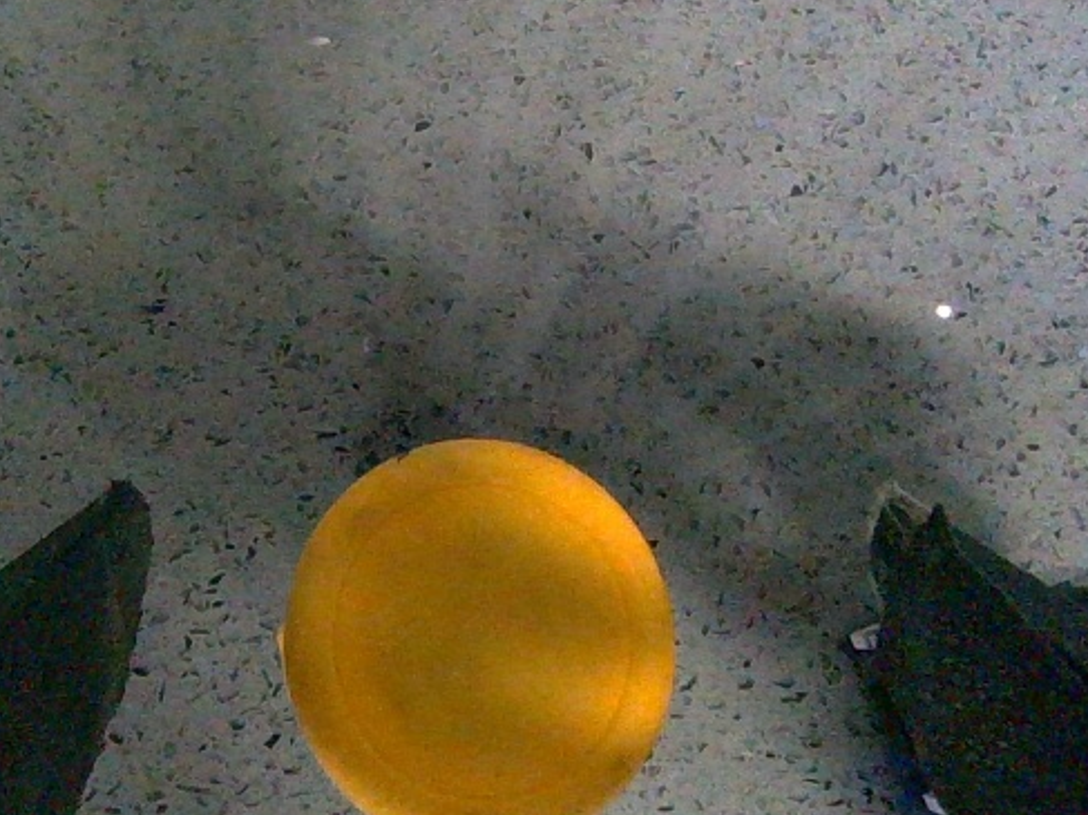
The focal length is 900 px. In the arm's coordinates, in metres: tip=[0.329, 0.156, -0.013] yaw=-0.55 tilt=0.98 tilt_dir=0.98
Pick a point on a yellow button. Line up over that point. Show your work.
Yellow button: pixel (481, 639)
Spot straight below the gripper: (501, 517)
Offset right in the picture ≈ -0.005 m
Offset up in the picture ≈ -0.015 m
Picture right, in the arm's axes = (cos(yaw), sin(yaw)) = (cos(-0.55), sin(-0.55)) = (0.853, -0.523)
Picture up, in the arm's axes = (-sin(yaw), cos(yaw)) = (0.523, 0.853)
Move = offset right · picture right + offset up · picture up = -0.005 · (0.853, -0.523) + (-0.015) · (0.523, 0.853) = (-0.012, -0.010) m
Goal = tip + move = (0.329, 0.156) + (-0.012, -0.010) = (0.317, 0.146) m
Distance to move = √((-0.012)² + (-0.010)²) = 0.016 m
Lined up before the move (within 0.02 m)? 0.016 < 0.02, so yes
